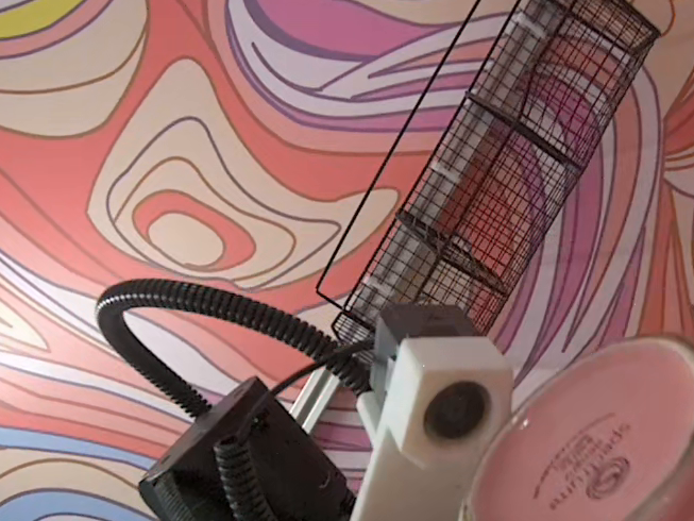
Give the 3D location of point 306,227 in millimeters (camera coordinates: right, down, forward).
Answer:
(-35, -31, 776)

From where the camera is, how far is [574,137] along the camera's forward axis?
0.674 meters

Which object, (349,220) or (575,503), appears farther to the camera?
(349,220)

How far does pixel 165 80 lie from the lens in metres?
0.802

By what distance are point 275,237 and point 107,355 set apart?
224 mm

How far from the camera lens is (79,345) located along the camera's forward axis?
0.845 metres

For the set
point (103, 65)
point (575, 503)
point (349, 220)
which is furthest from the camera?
point (103, 65)

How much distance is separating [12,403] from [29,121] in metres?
0.289

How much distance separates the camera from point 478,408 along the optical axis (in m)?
0.208

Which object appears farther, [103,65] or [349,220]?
[103,65]

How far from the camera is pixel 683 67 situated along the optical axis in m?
0.677

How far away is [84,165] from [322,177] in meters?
0.254

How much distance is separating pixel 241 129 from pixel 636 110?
40.7 cm

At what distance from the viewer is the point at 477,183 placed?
688 mm

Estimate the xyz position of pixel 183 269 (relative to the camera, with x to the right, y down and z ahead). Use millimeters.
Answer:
(-165, 12, 811)

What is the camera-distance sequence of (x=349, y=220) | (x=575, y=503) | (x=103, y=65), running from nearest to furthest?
(x=575, y=503), (x=349, y=220), (x=103, y=65)

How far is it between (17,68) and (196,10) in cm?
19.9

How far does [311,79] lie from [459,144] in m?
0.174

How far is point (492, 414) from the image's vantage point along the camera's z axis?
21.0cm

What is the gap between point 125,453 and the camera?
33.15 inches

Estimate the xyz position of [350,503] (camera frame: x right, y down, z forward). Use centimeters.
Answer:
(0.3, 9.6, 29.9)

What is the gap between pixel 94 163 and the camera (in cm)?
82.6
